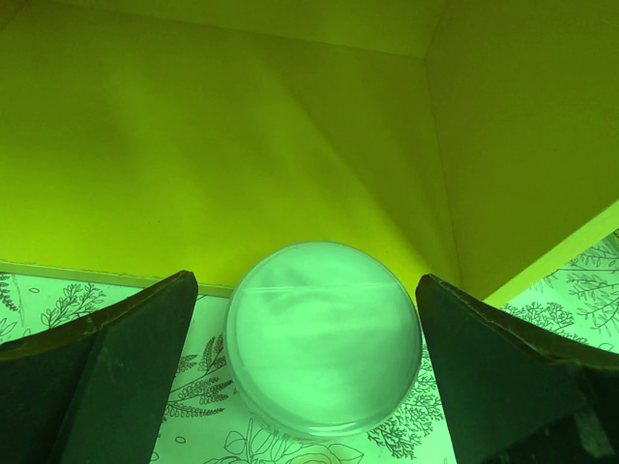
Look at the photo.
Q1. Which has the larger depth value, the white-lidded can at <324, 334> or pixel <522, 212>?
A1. pixel <522, 212>

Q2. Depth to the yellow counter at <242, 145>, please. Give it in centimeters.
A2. 24.4 cm

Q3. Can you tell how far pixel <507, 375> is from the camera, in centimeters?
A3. 8.4 cm

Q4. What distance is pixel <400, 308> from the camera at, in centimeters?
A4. 13.3 cm

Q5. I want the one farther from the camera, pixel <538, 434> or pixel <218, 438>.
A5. pixel <218, 438>

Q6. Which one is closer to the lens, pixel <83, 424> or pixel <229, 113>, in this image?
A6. pixel <83, 424>

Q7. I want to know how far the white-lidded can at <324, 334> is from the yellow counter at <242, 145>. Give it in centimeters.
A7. 15.8 cm

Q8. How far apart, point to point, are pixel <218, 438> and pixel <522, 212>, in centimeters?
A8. 16.5 cm

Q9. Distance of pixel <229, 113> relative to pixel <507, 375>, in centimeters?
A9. 23.3 cm

